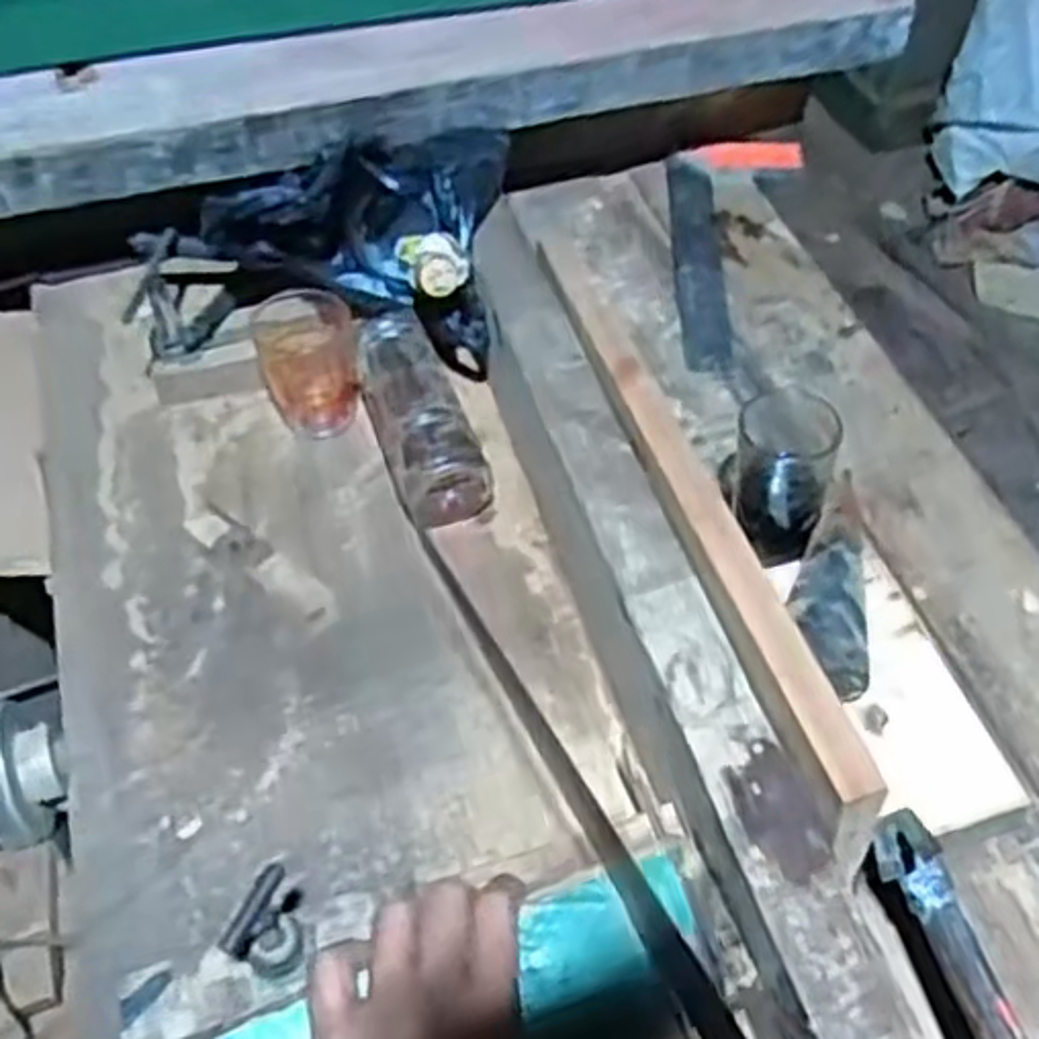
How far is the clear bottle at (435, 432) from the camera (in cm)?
81.4
